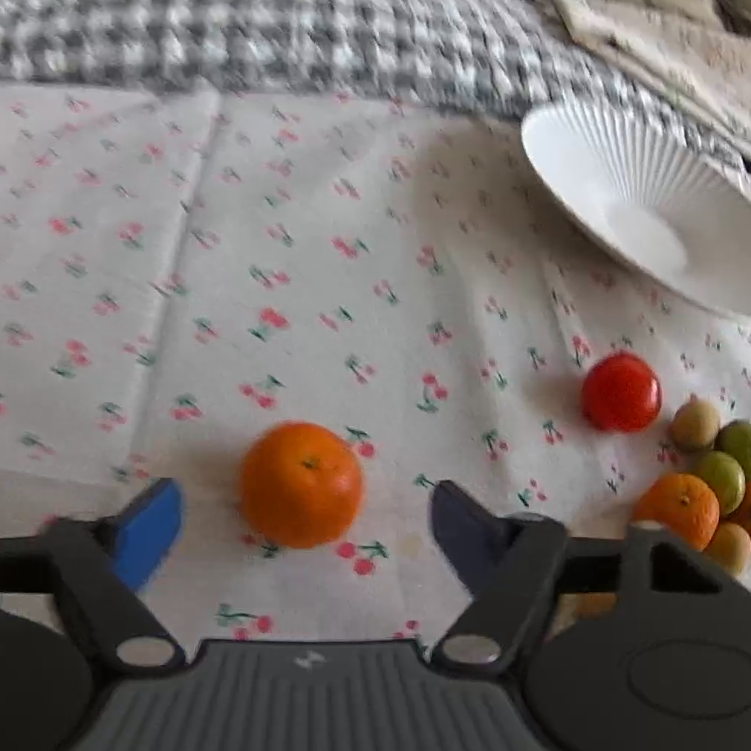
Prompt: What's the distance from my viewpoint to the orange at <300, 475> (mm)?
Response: Maybe 171 millimetres.

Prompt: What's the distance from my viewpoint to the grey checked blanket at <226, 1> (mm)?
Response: Maybe 358 millimetres.

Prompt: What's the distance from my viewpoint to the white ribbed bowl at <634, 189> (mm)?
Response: Maybe 345 millimetres.

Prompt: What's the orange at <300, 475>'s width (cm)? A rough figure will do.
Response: Something like 4 centimetres.

